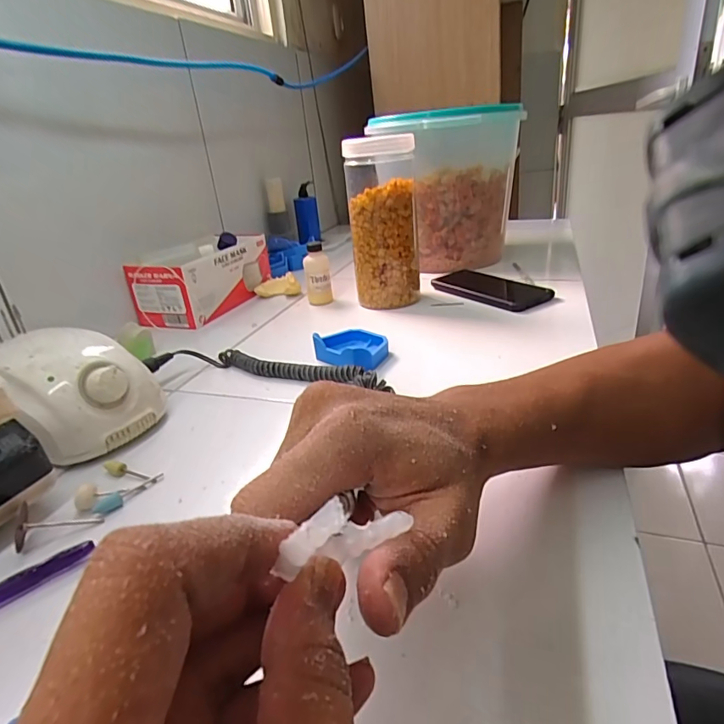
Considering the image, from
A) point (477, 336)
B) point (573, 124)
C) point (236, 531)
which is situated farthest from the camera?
point (573, 124)

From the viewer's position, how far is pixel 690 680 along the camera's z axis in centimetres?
40.9

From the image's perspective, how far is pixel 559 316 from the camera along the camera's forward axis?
1.832 feet

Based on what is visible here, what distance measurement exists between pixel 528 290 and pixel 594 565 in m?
0.454

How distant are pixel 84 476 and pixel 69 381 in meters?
0.074

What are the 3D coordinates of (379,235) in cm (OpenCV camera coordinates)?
(2.2, -15.9, 59.6)

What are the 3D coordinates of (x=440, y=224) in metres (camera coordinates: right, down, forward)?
(0.123, -0.216, 0.747)

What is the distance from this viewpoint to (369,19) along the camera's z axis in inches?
41.56

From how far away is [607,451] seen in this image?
0.956ft

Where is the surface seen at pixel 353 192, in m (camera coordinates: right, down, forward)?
(-0.010, -0.214, 0.602)

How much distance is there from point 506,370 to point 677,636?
1053 millimetres

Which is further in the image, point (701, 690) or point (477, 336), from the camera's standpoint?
point (477, 336)

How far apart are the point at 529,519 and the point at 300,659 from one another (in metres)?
0.208

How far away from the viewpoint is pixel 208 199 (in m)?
0.813

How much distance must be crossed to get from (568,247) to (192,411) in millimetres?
777

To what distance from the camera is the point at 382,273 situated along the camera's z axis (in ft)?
2.030

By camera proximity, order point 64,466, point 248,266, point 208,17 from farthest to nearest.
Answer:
1. point 208,17
2. point 248,266
3. point 64,466

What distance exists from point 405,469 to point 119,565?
0.117 m

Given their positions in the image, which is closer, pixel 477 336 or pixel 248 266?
pixel 477 336

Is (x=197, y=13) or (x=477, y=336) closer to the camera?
(x=477, y=336)

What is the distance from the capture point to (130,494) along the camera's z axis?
336 millimetres

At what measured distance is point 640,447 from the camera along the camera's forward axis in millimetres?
302

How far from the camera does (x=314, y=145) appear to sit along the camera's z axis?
115.9cm
